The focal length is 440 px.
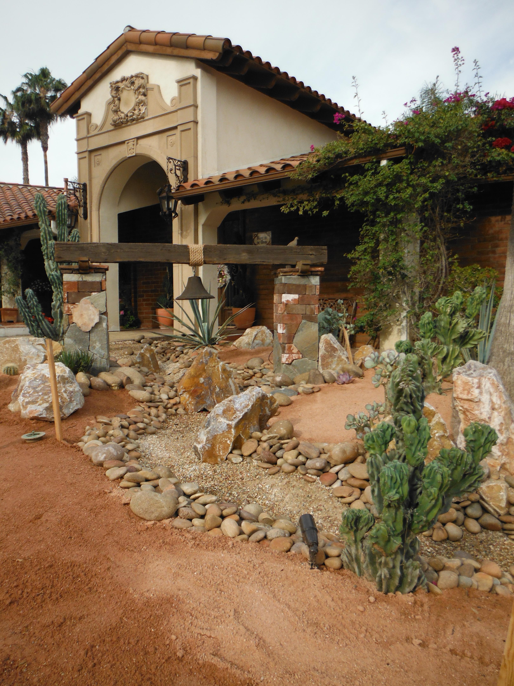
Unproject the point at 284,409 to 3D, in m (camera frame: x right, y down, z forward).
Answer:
(0.28, 0.69, 4.64)

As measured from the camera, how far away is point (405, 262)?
652 centimetres

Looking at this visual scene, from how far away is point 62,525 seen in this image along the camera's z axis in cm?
250

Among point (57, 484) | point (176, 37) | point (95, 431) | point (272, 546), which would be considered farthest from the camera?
point (176, 37)

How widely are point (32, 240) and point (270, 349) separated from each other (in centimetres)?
870

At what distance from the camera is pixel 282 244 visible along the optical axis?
9.43 m

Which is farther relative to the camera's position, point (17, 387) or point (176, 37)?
point (176, 37)

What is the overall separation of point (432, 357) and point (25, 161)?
23.3 meters

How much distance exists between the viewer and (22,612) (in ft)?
6.04

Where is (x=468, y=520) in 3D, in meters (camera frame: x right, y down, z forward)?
(1.34, 1.12, 2.81)

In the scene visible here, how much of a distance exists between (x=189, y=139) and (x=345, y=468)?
713cm

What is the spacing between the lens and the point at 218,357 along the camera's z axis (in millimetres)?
5305

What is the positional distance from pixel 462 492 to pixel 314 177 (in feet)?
19.1

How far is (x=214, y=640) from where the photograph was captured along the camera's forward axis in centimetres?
170

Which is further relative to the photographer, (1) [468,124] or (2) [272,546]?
(1) [468,124]

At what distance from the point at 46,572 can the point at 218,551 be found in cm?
83

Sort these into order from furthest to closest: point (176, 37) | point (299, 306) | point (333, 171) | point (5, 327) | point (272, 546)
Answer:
point (5, 327), point (176, 37), point (333, 171), point (299, 306), point (272, 546)

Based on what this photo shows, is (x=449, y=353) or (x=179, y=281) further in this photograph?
(x=179, y=281)

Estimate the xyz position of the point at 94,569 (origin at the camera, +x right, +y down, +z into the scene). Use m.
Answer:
(-0.78, 1.08, 2.12)

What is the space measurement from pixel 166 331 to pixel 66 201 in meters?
4.47

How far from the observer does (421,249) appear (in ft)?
21.5

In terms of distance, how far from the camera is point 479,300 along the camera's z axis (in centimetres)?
358

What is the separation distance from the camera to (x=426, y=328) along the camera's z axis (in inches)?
137
